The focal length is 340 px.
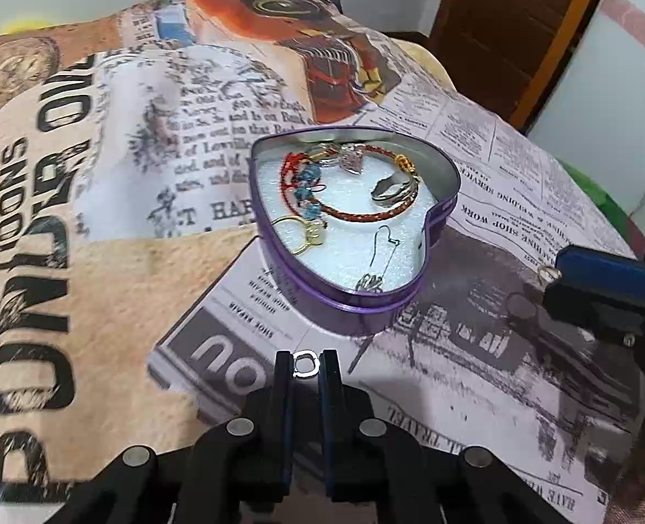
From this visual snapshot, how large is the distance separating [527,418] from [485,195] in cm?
13.2

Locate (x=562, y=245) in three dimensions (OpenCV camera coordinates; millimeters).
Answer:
(151, -12, 175)

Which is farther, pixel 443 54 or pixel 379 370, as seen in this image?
pixel 443 54

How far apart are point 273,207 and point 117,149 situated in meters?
0.092

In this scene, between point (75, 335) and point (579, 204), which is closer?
point (75, 335)

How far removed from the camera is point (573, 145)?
2.844 feet

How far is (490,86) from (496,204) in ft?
6.057

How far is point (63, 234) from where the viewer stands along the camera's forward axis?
0.397ft

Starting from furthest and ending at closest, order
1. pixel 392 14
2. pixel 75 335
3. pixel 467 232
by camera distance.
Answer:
1. pixel 392 14
2. pixel 467 232
3. pixel 75 335

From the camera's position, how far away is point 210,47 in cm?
21.3

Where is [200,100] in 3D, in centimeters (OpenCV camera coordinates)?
(-7.6, -10.4, 18.8)

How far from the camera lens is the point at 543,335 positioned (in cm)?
13.4

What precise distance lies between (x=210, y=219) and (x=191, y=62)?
131mm

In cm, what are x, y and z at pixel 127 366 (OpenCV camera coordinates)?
(-7.5, 4.0, 11.2)

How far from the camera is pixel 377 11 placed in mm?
1480

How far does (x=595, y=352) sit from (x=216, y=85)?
0.274 meters

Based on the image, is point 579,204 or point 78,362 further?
point 579,204

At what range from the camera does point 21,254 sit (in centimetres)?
10.7

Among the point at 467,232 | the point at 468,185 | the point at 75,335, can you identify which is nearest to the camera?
the point at 75,335

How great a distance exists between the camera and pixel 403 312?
14.5cm

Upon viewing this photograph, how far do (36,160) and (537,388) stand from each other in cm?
29.0

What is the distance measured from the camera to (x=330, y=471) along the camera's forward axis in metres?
0.068

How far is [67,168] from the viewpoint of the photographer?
147 mm
